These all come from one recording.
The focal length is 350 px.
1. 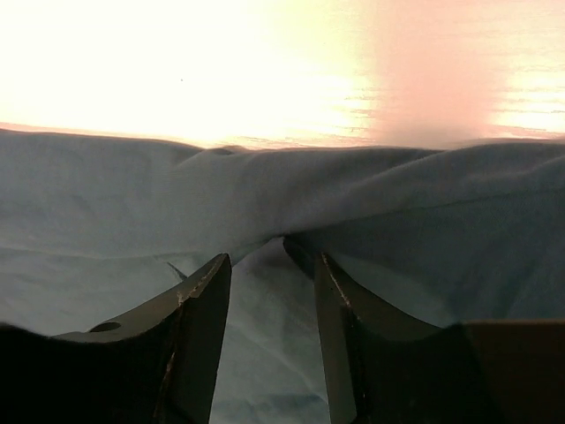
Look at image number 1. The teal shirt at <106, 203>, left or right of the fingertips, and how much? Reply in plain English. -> In the left-right direction, the teal shirt at <106, 203> is displaced from the claw by 9.9 centimetres to the left.
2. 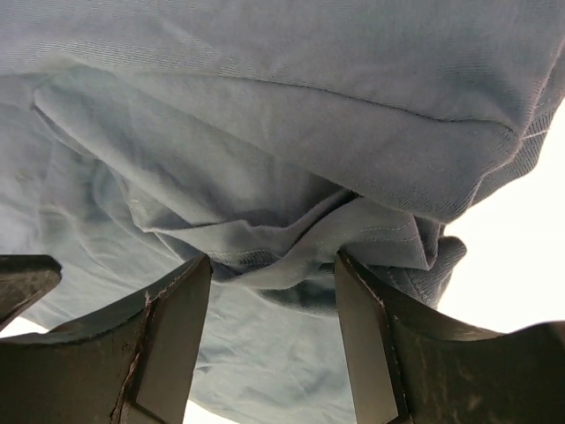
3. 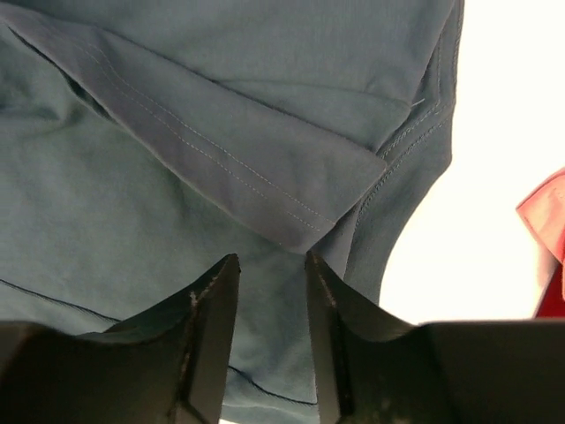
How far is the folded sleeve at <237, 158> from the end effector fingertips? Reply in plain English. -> Measured from the fingertips, the folded sleeve at <237, 158> is 4.6 centimetres away.
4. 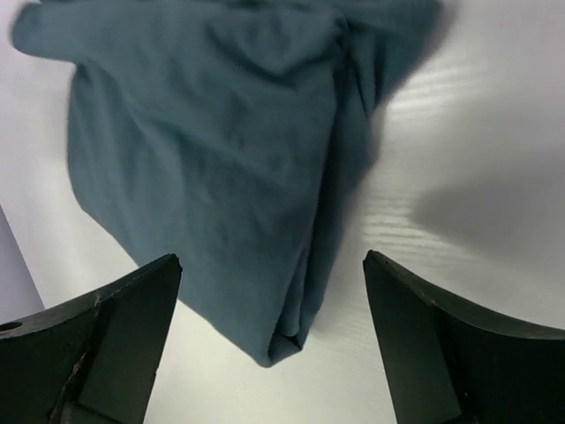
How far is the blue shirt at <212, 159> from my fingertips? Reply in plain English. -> The separation between the fingertips and the blue shirt at <212, 159> measures 7.0 centimetres.
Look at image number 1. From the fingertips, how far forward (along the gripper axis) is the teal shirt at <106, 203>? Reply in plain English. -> Counting only the direction the gripper points, the teal shirt at <106, 203> is ahead of the jaw tips by 5.5 centimetres.
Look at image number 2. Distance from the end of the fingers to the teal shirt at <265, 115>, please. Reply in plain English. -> Measured at the fingertips, my distance to the teal shirt at <265, 115> is 5.9 centimetres.
